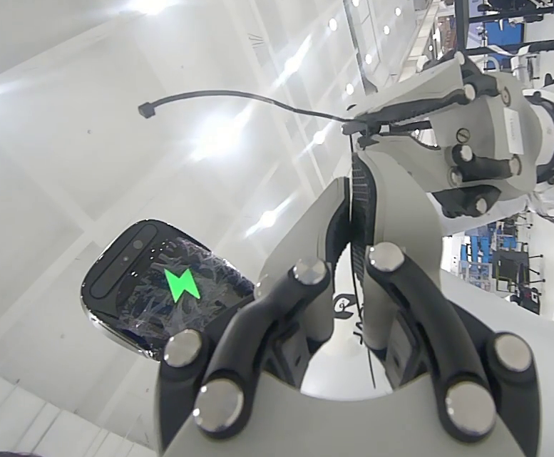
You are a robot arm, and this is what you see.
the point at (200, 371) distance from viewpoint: 3.1 inches
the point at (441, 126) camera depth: 7.2 inches
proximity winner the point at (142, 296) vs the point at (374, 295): The point at (374, 295)
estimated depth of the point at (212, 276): 19.8 inches
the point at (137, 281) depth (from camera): 18.9 inches
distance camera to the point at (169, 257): 19.8 inches
